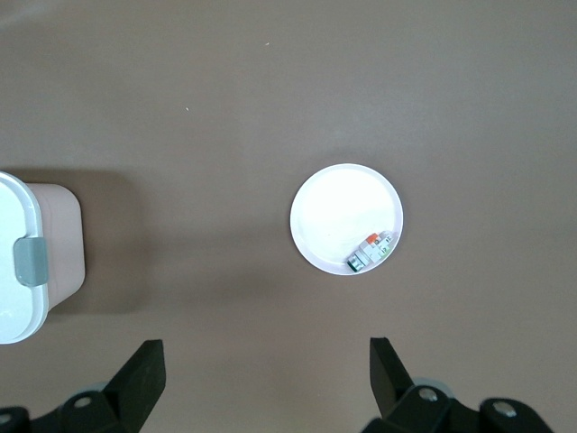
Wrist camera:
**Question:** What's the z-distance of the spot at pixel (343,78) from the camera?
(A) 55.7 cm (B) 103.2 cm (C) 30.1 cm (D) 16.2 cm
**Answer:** (A)

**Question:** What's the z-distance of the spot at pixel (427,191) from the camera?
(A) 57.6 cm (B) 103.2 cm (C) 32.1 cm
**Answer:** (A)

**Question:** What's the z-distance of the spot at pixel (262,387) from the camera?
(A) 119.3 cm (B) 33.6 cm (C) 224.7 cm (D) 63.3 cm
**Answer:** (D)

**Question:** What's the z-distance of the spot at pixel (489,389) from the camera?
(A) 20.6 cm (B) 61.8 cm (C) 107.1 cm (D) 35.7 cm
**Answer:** (B)

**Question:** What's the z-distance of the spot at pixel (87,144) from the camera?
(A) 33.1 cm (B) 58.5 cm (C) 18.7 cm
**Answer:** (B)

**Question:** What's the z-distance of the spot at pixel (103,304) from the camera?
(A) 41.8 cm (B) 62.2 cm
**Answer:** (B)

